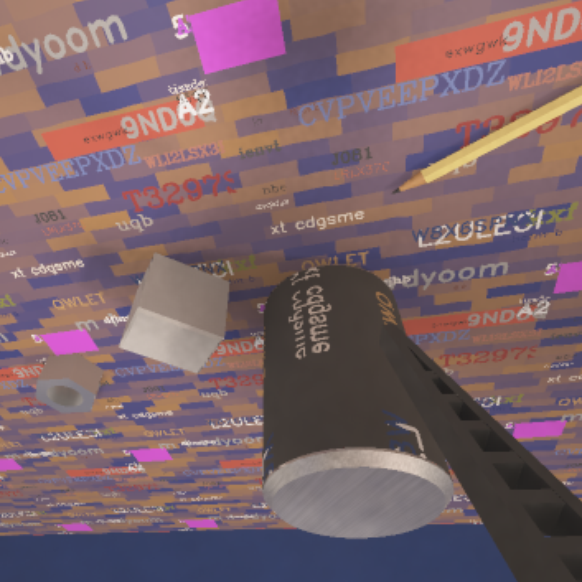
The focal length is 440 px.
more distant of the pencil located at (553,109) / the surface at (5,526):
The surface at (5,526)
more distant of the block located at (177,315) / the can located at (342,413):
The block
more distant of the surface at (472,127) / the nut located at (73,376):
The nut located at (73,376)
more distant of the surface at (45,487) / the surface at (404,220):
The surface at (45,487)
more distant of the surface at (470,150) / the surface at (309,53):
The surface at (470,150)
the surface at (228,243) depth value:
0.228 m
d(the block located at (177,315), the can located at (342,413)):
0.088 m
